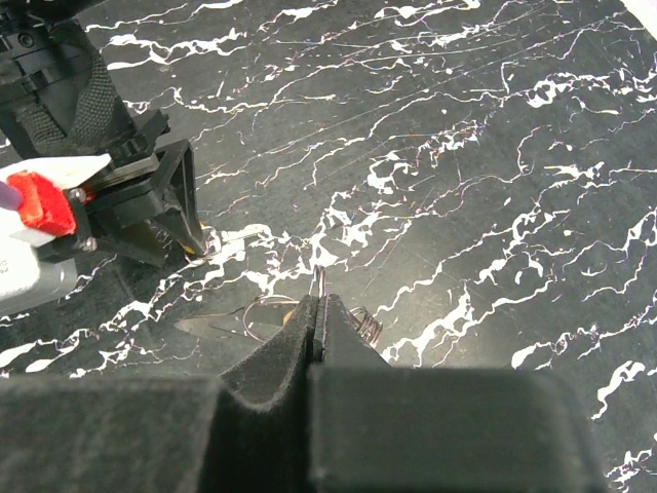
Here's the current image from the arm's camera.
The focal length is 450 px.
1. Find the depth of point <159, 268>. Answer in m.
0.330
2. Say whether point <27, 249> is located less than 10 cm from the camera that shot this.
No.
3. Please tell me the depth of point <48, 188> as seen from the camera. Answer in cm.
16.8
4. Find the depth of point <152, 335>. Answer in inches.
12.4
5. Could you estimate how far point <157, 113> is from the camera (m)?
0.261
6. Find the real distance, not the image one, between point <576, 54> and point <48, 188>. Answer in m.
0.502
